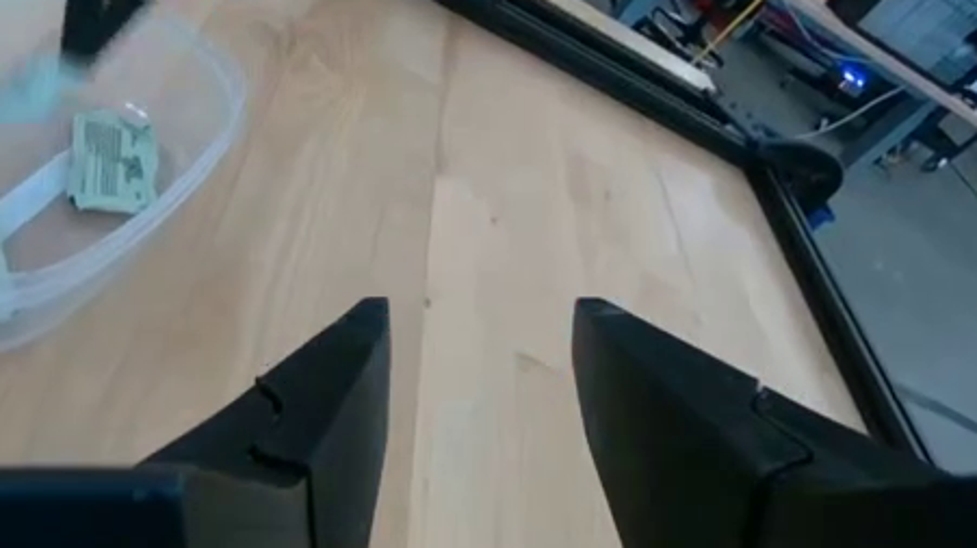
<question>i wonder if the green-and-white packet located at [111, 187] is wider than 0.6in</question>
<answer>Yes.</answer>
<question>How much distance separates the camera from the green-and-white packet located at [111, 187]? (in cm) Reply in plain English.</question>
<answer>The distance between the lens and the green-and-white packet located at [111, 187] is 25.6cm.</answer>
